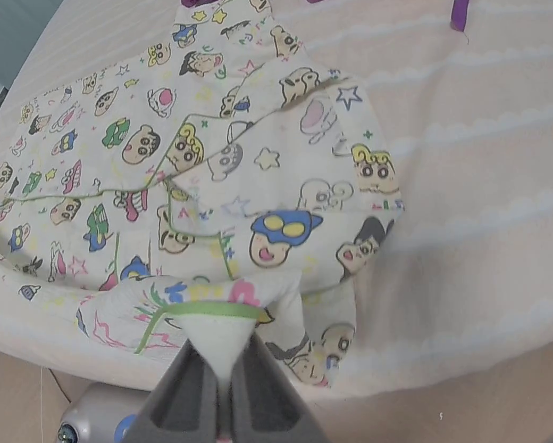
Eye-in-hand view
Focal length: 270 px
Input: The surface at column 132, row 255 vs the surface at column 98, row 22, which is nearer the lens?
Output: the surface at column 132, row 255
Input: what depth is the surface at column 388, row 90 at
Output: about 24.1 cm
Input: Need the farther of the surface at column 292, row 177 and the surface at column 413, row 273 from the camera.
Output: the surface at column 292, row 177
